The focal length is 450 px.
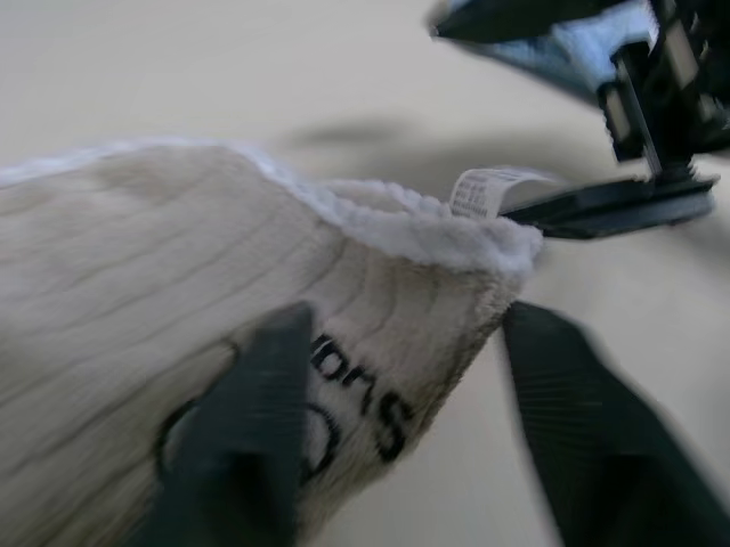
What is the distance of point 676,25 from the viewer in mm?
149

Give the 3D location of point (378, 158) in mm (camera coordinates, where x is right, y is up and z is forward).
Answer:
(6, 55, 213)

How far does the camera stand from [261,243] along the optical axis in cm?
13.2

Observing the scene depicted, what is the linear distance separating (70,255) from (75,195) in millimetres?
20

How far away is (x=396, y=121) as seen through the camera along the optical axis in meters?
0.240

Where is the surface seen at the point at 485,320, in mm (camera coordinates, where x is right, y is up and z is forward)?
(27, -10, 100)

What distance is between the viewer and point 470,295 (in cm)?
10.2

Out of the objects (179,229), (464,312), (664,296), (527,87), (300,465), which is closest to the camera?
(300,465)

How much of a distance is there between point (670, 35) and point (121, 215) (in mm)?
186

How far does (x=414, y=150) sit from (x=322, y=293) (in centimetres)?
12.9

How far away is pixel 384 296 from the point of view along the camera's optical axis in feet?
0.369

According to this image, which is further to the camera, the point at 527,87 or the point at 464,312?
the point at 527,87

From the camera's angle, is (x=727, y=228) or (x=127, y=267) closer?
(x=127, y=267)

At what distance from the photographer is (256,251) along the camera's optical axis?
0.130 metres

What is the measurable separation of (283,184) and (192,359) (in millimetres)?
67

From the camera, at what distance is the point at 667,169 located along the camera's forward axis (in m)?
0.149

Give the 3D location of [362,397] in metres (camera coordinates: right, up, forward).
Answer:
(-0.001, -0.026, 0.098)

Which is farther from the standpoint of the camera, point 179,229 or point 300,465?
point 179,229

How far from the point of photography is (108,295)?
0.361ft

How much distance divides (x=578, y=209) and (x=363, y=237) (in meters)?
0.069

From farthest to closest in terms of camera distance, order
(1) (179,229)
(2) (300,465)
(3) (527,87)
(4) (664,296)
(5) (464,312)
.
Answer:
(3) (527,87) > (4) (664,296) > (1) (179,229) > (5) (464,312) > (2) (300,465)

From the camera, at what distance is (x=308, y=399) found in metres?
0.081

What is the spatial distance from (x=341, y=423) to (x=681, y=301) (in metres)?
0.180
